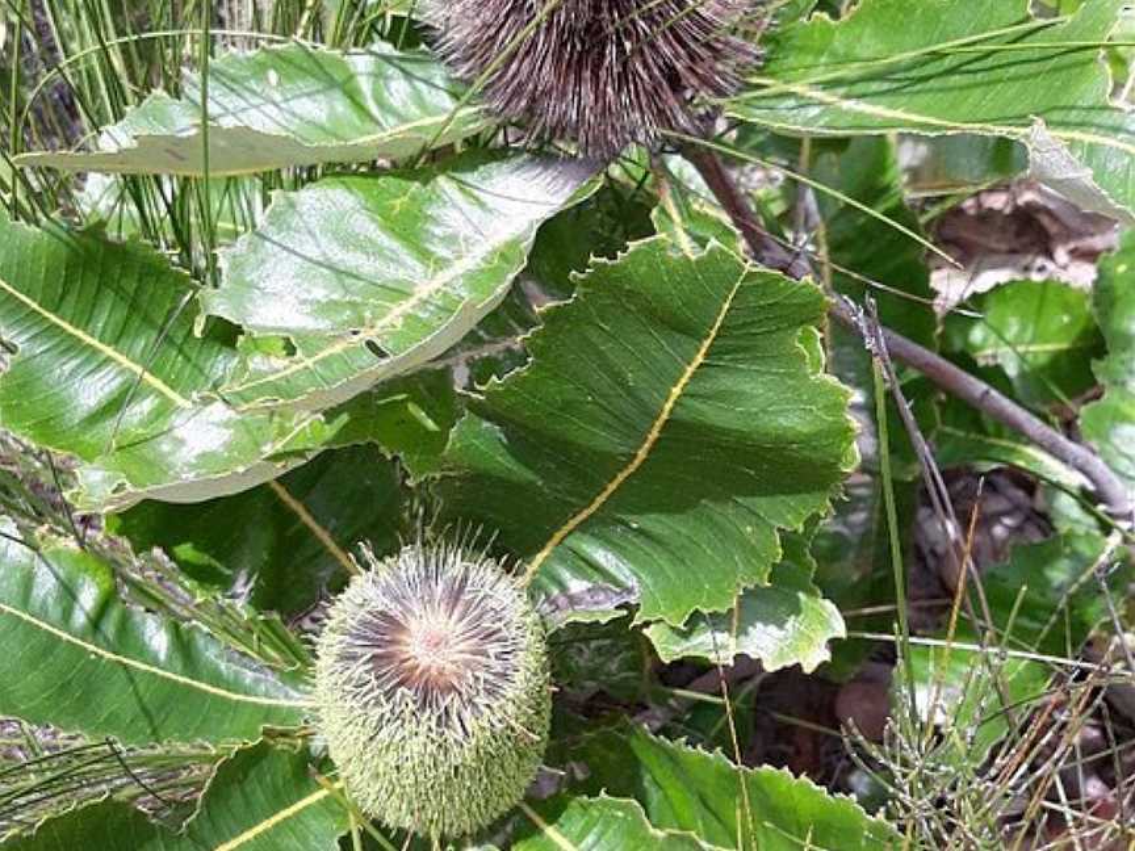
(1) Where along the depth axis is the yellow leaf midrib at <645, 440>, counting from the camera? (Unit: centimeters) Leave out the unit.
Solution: 56.7
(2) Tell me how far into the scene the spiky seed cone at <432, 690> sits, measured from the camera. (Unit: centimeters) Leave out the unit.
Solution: 56.9
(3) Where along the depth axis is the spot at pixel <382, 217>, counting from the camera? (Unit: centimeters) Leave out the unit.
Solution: 59.4
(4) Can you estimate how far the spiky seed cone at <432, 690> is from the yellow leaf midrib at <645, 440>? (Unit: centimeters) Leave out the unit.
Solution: 9.1
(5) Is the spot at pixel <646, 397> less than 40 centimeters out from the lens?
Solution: No
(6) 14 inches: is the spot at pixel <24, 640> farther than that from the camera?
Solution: Yes
